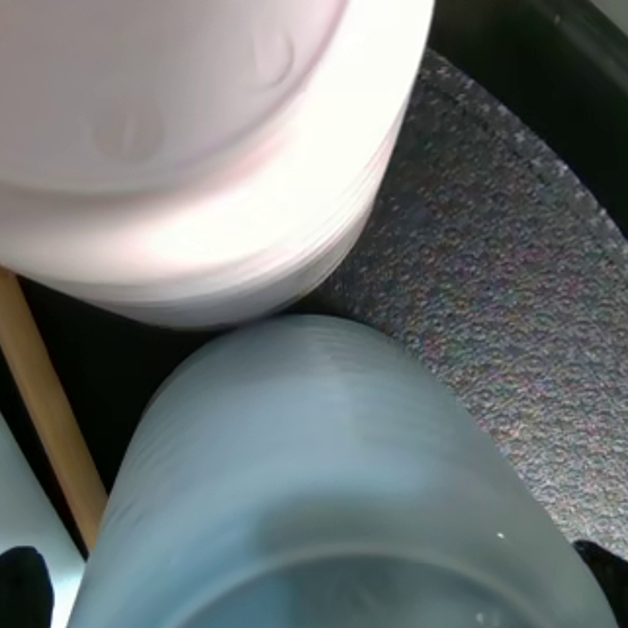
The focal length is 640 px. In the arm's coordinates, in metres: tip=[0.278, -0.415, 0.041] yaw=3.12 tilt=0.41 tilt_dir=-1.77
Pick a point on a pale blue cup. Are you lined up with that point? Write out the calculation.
Pale blue cup: at (319, 529)
Where the gripper would land: (284, 498)
Gap right in the picture ≈ 0.000 m
Gap up in the picture ≈ 0.019 m (measured in the arm's xy plane; from this camera angle, the point appears below the landing spot)
Picture right, in the arm's axes = (cos(yaw), sin(yaw)) = (cos(3.12), sin(3.12)) = (-1.000, 0.022)
Picture up, in the arm's axes = (-sin(yaw), cos(yaw)) = (-0.022, -1.000)
Move = gap right · picture right + gap up · picture up = 0.000 · (-1.000, 0.022) + 0.019 · (-0.022, -1.000) = (0.000, -0.019) m
Target = tip + move = (0.278, -0.415) + (0.000, -0.019) = (0.278, -0.434) m
Distance to move = √(0.000² + (-0.019)²) = 0.019 m
Lined up (within 0.02 m)? 0.019 < 0.02, so yes
